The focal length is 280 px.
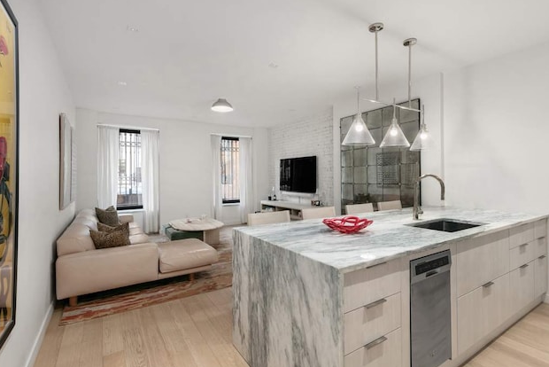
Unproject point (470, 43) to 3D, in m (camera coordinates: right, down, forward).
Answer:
(1.95, -1.39, 2.78)

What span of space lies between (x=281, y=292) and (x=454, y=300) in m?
1.11

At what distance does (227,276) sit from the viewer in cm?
360

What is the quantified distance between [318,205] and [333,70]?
9.78ft

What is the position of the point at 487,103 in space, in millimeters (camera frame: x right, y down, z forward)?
(2411, -906, 3159)

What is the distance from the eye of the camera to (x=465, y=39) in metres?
2.69

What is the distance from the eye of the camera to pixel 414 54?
304cm

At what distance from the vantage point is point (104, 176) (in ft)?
18.8

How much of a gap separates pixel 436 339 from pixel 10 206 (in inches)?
93.6

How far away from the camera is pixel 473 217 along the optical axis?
2.60 m

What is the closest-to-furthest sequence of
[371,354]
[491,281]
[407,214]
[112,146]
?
1. [371,354]
2. [491,281]
3. [407,214]
4. [112,146]

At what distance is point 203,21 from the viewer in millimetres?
2392

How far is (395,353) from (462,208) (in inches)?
97.5

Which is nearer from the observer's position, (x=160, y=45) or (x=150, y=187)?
(x=160, y=45)

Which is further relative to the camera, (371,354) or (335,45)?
(335,45)

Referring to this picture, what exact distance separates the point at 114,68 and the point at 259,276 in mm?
3166

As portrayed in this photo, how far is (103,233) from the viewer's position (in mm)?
2989

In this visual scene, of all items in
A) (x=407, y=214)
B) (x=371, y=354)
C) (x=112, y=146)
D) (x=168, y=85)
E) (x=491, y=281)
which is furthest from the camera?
(x=112, y=146)

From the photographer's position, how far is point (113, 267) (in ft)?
9.30

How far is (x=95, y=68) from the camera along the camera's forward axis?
340 cm

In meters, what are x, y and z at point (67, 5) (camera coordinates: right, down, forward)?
(-1.61, -1.38, 2.19)

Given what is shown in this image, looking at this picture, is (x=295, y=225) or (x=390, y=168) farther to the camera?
(x=390, y=168)

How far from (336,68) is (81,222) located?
3758 millimetres
